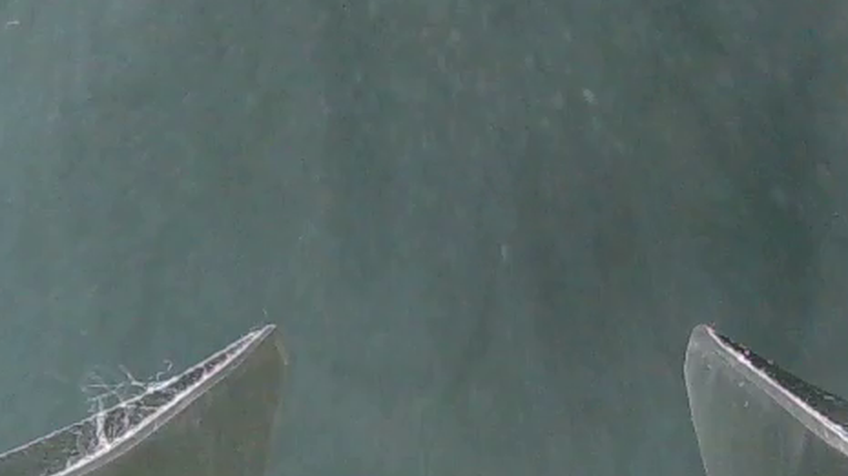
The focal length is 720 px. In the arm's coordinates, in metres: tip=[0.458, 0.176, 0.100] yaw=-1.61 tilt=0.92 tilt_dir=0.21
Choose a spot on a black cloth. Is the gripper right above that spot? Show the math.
Black cloth: pixel (478, 101)
Where the gripper would land: (566, 318)
Error right in the picture ≈ -0.029 m
Error up in the picture ≈ 0.071 m
Picture right, in the arm's axes = (cos(yaw), sin(yaw)) = (cos(-1.61), sin(-1.61)) = (-0.039, -0.999)
Picture up, in the arm's axes = (-sin(yaw), cos(yaw)) = (0.999, -0.039)
Move = error right * picture right + error up * picture up = -0.029 * (-0.039, -0.999) + 0.071 * (0.999, -0.039) = (0.072, 0.026) m
Goal = tip + move = (0.458, 0.176) + (0.072, 0.026) = (0.530, 0.202) m
Length of the move = sqrt(0.072^2 + 0.026^2) = 0.077 m
Lined up (within 0.02 m)? 0.077 >= 0.02, so no
